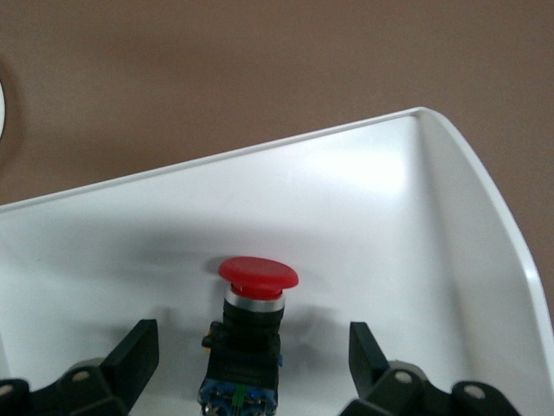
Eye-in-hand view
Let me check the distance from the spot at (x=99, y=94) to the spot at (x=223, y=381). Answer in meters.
0.30 m.
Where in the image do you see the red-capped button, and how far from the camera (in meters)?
(x=256, y=295), 0.16 m
